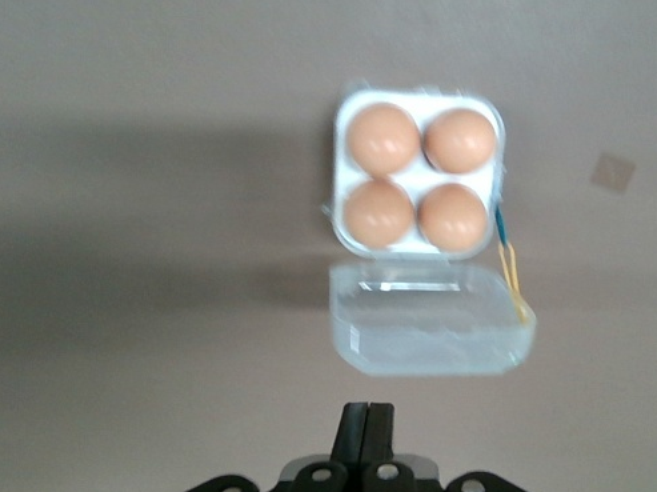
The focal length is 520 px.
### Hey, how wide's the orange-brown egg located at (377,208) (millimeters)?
about 41 millimeters

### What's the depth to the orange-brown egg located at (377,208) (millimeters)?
about 304 millimeters

